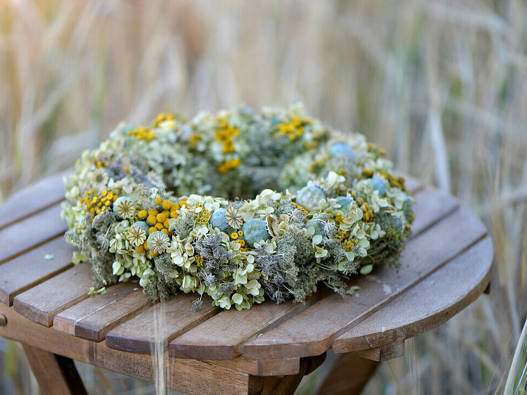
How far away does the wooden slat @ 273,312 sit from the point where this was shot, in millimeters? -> 703 mm
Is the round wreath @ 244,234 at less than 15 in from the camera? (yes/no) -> no
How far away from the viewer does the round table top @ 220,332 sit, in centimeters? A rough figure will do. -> 67 cm
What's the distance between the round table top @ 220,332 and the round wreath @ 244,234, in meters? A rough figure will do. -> 0.09 m
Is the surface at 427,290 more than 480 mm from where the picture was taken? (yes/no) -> yes
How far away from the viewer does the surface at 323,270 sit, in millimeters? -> 722 mm
